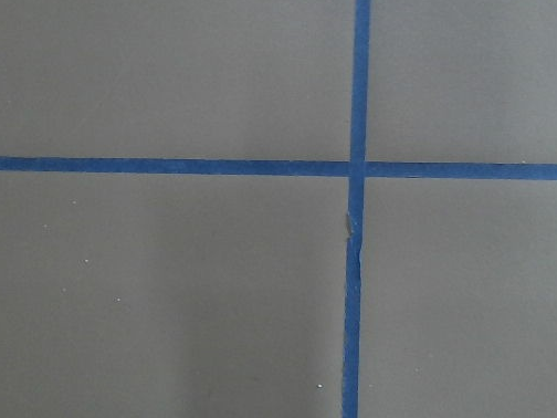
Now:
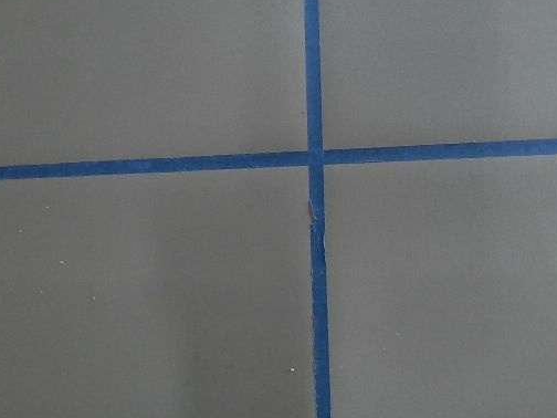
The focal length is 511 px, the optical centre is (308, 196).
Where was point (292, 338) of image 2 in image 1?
[322, 354]
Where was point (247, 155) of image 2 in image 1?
[285, 162]
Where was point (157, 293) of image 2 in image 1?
[184, 298]
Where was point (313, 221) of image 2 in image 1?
[350, 235]
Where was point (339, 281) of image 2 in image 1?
[374, 298]
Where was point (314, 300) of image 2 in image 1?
[347, 316]
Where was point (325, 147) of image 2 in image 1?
[367, 159]
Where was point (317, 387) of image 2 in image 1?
[345, 405]
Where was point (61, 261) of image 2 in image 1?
[86, 259]
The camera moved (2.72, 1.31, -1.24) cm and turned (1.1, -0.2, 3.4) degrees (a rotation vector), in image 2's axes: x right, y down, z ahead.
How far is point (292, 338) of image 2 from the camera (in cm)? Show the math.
In image 1: (322, 354)
Lens distortion: small
Corrected for the turn = (322, 354) rotated by (-1.1, 0.2, -3.4) degrees = (334, 364)
Parallax in x = 334 - 292 = 42 px
Pixels from centre = 334 - 308 = 26 px
Depth = (focal length * move right - pixels from centre * move ahead) / parallax = (511 * 2.72 - 26 * (-1.24)) / 42 = (1389.92 - (-32.24)) / 42 = 1422.16 / 42 = 33.9 cm
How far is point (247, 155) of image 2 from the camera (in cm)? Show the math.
In image 1: (285, 162)
Lens distortion: small
Corrected for the turn = (285, 162) rotated by (-1.1, 0.2, -3.4) degrees = (285, 173)
Parallax in x = 285 - 247 = 38 px
Pixels from centre = 285 - 308 = -23 px
Depth = (focal length * move right - pixels from centre * move ahead) / parallax = (511 * 2.72 - (-23) * (-1.24)) / 38 = (1389.92 - 28.52) / 38 = 1361.4 / 38 = 35.8 cm
